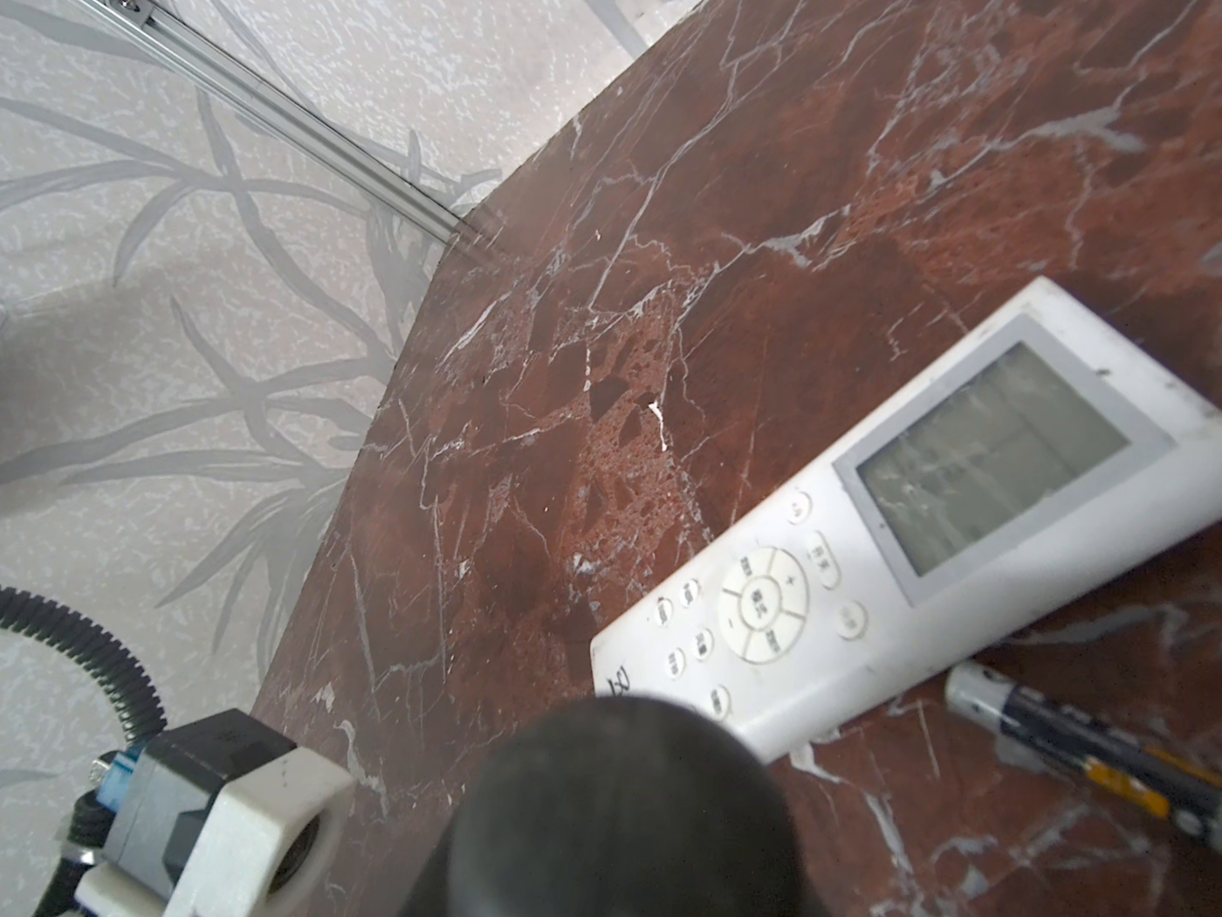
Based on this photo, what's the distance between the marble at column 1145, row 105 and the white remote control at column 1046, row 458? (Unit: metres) 0.093 metres.
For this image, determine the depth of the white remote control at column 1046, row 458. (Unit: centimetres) 11.1 centimetres.
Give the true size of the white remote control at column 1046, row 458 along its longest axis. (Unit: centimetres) 15.1 centimetres.
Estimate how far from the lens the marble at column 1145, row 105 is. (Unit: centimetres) 13.8 centimetres.
